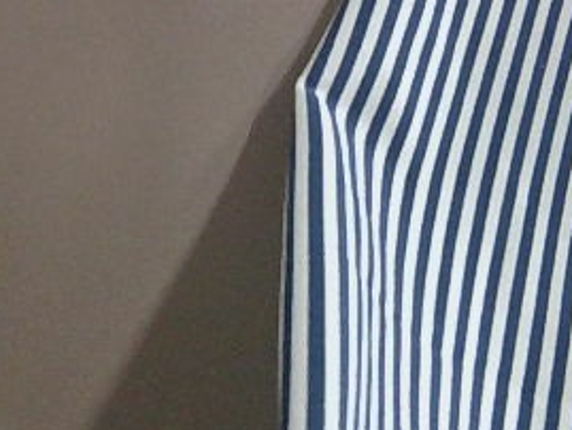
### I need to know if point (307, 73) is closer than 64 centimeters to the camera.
Yep.

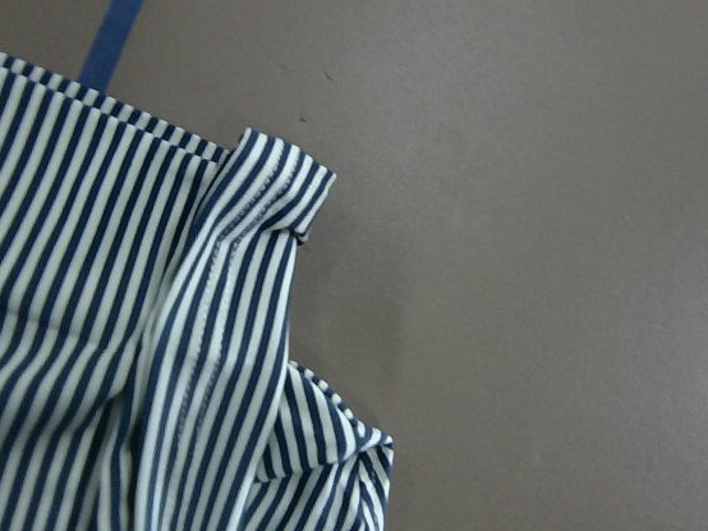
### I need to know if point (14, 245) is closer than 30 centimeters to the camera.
Yep.

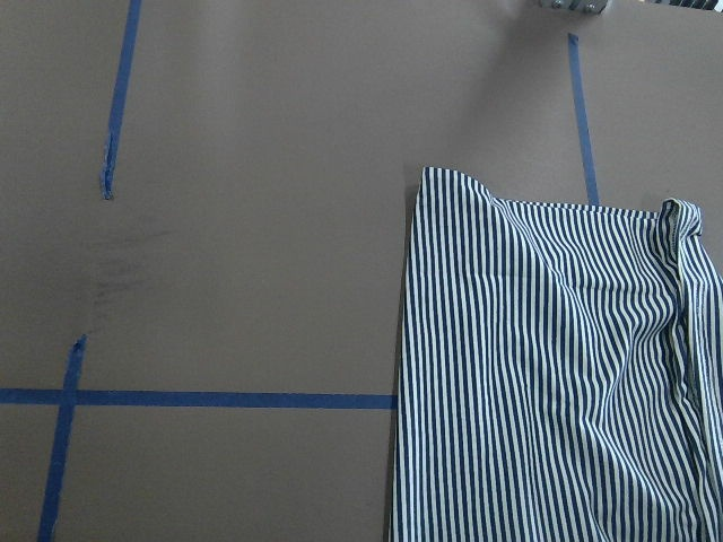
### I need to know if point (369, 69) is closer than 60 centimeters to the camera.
Yep.

